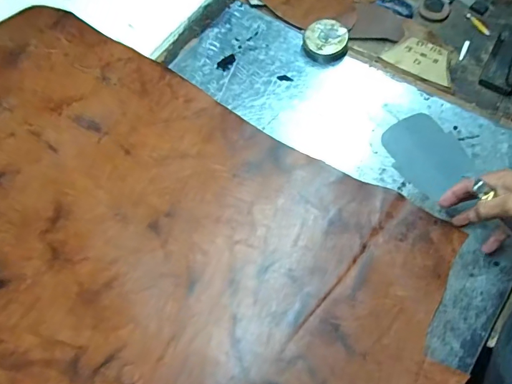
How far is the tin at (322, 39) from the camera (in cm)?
67.5
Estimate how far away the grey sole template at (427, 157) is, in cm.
59.3
